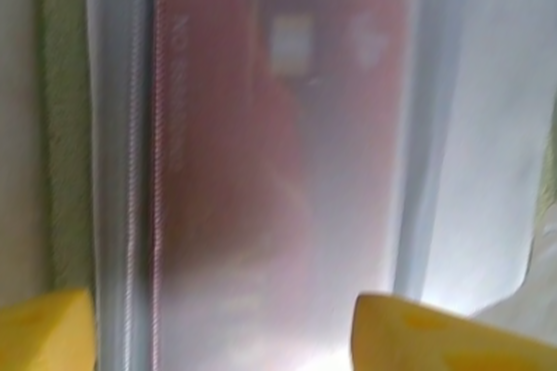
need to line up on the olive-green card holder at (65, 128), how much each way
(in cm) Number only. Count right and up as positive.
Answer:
(-2.7, 2.9)
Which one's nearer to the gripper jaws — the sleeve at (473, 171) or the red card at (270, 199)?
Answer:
red card
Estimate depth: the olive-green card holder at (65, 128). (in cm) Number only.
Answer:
9.4
